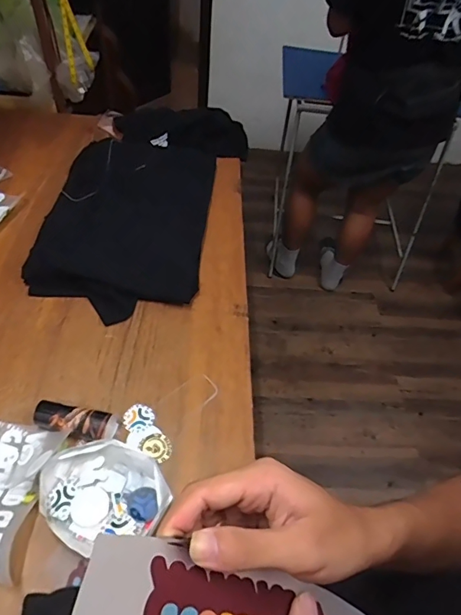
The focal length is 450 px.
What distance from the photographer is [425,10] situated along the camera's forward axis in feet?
3.81

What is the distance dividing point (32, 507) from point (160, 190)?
0.83 m

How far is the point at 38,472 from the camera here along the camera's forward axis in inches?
27.99

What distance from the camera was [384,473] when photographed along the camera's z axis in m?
1.63

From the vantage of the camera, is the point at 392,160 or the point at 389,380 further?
the point at 389,380

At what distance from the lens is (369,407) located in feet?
5.82

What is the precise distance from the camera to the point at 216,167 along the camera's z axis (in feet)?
4.29

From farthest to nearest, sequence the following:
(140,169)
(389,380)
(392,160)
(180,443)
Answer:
1. (389,380)
2. (392,160)
3. (140,169)
4. (180,443)

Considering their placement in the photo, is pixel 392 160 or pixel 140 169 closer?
pixel 140 169

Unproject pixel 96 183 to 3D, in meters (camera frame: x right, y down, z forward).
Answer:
(-0.357, -0.330, 1.191)

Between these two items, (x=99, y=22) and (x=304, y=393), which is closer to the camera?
(x=304, y=393)

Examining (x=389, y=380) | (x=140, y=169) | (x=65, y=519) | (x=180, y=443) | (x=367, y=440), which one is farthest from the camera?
(x=389, y=380)

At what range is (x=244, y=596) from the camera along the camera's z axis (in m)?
0.25

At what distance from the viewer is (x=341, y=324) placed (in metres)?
2.06

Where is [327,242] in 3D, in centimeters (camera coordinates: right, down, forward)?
(52.9, -35.2, 243.0)

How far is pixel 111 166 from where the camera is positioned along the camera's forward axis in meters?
1.24

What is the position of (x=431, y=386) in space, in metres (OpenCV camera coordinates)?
(0.844, 0.332, 1.879)

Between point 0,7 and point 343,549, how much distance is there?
1.67m

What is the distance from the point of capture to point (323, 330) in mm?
2022

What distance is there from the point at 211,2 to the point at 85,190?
5.607 feet

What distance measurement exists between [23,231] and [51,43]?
0.64m

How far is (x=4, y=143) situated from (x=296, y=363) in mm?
1314

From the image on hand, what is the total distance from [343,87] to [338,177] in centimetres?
43.7
